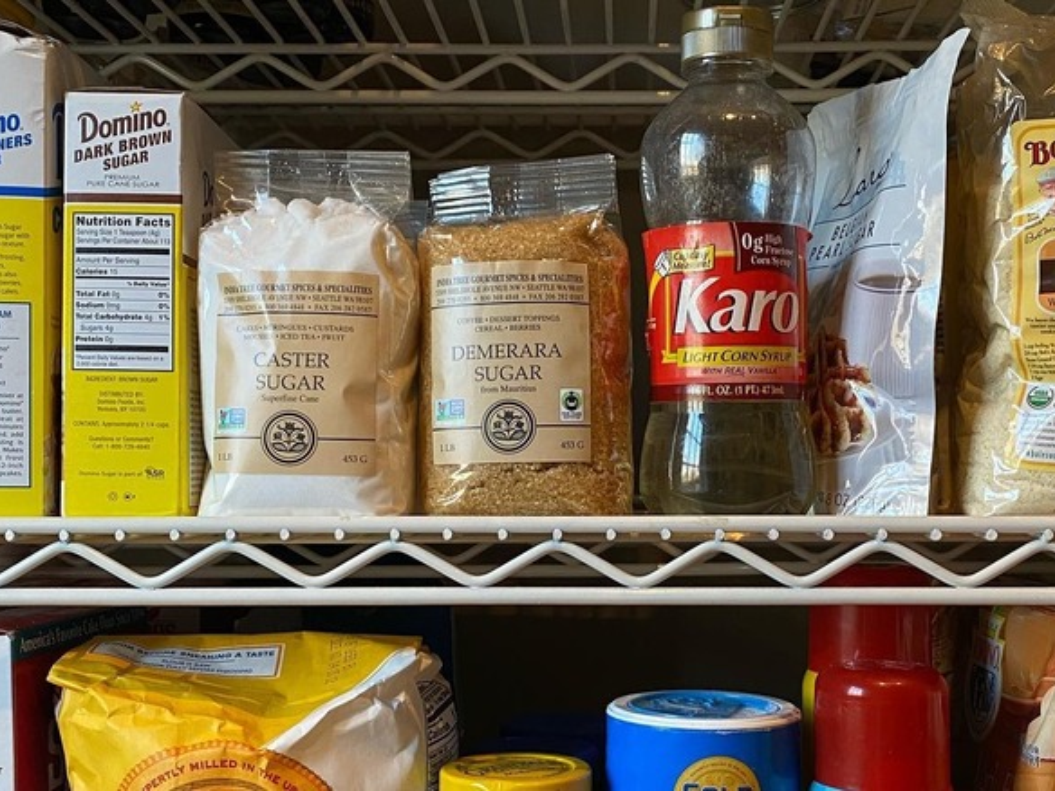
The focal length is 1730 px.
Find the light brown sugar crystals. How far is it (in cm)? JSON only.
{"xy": [524, 369], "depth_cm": 68.9}
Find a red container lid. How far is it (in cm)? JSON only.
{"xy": [871, 623], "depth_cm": 72.7}
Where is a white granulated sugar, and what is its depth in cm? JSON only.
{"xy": [308, 362], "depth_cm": 68.7}
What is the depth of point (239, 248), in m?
0.697
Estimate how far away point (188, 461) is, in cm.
69.4
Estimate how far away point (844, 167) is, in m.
0.776
